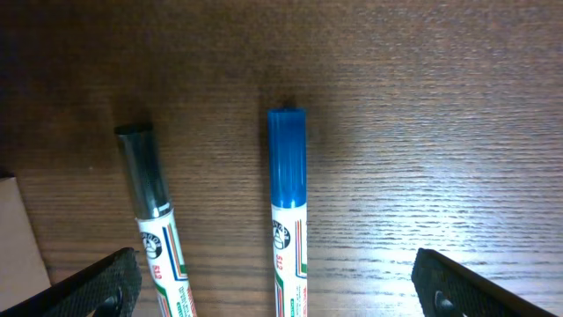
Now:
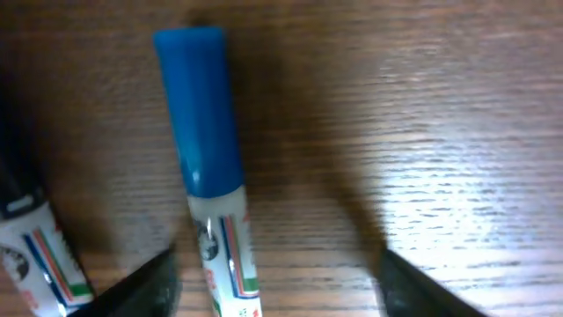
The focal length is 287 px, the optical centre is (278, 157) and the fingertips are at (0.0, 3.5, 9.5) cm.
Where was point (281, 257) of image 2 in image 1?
[321, 252]
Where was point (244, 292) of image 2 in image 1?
[301, 273]
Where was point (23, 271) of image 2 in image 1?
[158, 252]
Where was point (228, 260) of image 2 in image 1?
[295, 250]
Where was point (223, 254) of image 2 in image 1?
[293, 246]
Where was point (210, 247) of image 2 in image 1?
[284, 241]
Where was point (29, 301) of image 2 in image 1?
[157, 273]
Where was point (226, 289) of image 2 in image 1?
[290, 270]
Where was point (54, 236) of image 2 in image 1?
[176, 231]
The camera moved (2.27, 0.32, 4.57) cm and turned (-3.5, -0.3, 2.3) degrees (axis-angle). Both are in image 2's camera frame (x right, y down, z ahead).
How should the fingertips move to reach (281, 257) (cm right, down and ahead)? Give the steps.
In image 1: (321, 252)
Lens distortion: small
Corrected for the turn = (321, 252) rotated by (3.5, 0.3, -2.3) degrees = (325, 231)
Shift in x = 325 - 281 = 44 px
Pixels from centre = 325 - 278 = 47 px
Depth = (focal length × move right - pixels from centre × move ahead) / shift = (287 × 2.27 - 47 × 4.57) / 44 = (651.49 - 214.79) / 44 = 436.7 / 44 = 9.9 cm
Right of the camera = (x - centre x) × depth / focal length = (281 - 278) × 9.9 / 287 = 0.1 cm
Down from the camera = (y - centre y) × depth / focal length = (257 - 157) × 9.9 / 287 = 3.4 cm
Offset = (right, down, depth) - fingertips = (0.1, 3.4, 9.9) - (0.0, 3.5, 9.5) = (0.1, -0.1, 0.4) cm
Is that point where the fingertips would close? yes
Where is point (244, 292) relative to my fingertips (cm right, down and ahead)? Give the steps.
In image 1: (301, 273)
Lens distortion: small
Corrected for the turn = (301, 273) rotated by (3.5, 0.3, -2.3) degrees = (306, 252)
Shift in x = 306 - 244 = 62 px
Pixels from centre = 306 - 278 = 28 px
Depth = (focal length × move right - pixels from centre × move ahead) / shift = (287 × 2.27 - 28 × 4.57) / 62 = (651.49 - 127.96) / 62 = 523.53 / 62 = 8.4 cm
Right of the camera = (x - centre x) × depth / focal length = (244 - 278) × 8.4 / 287 = -1.0 cm
Down from the camera = (y - centre y) × depth / focal length = (292 - 157) × 8.4 / 287 = 4.0 cm
Offset = (right, down, depth) - fingertips = (-1.0, 4.0, 8.4) - (0.0, 3.5, 9.5) = (-1.0, 0.5, -1.1) cm
Is that point where the fingertips would close? yes
